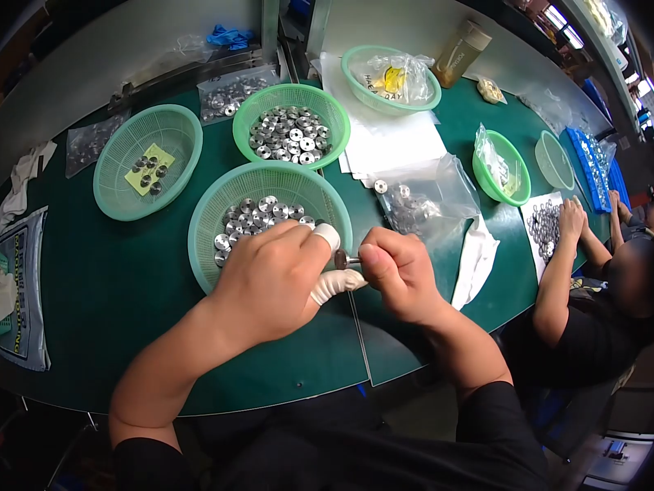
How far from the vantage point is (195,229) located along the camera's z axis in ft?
0.858

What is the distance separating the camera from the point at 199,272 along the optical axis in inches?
9.97

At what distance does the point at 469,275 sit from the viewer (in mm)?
381

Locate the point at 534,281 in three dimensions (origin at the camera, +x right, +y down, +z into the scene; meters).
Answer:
(0.467, 0.079, 0.415)

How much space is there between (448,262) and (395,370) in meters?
0.193

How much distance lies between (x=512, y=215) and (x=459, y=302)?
10.27 inches

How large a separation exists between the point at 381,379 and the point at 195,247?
1.007 feet

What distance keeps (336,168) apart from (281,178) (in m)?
0.098

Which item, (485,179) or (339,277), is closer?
(339,277)

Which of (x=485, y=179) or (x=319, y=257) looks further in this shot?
(x=485, y=179)

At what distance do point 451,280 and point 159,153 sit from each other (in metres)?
0.530

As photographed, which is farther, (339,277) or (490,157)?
(490,157)

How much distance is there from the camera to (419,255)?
0.735ft

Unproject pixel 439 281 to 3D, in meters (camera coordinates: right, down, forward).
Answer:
(0.181, 0.057, 0.371)

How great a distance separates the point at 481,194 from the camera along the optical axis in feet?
1.429

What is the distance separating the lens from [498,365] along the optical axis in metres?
0.270

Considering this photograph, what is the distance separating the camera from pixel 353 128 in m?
0.394

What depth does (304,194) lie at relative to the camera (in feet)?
1.096

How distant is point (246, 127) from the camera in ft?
1.087

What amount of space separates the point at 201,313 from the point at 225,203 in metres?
0.167

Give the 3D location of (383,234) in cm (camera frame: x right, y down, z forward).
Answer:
(5.2, -1.0, 23.0)

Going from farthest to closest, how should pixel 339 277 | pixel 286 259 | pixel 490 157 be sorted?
pixel 490 157 > pixel 339 277 > pixel 286 259

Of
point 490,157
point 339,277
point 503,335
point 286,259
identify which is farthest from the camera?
point 503,335
